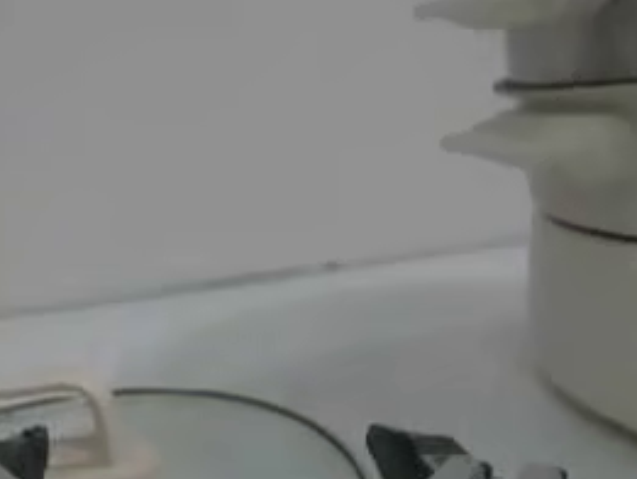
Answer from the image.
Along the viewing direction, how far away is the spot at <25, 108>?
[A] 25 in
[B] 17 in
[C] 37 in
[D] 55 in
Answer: A
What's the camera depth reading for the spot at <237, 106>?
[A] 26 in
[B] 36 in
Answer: A
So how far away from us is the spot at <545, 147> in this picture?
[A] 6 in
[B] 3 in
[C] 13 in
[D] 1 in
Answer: C
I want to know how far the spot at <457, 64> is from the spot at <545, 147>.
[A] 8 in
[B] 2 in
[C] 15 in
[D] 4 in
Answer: C
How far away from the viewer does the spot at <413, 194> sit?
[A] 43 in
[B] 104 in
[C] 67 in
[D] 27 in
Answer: D
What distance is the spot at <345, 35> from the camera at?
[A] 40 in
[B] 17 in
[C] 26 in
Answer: C
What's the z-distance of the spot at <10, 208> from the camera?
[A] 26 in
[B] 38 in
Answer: A
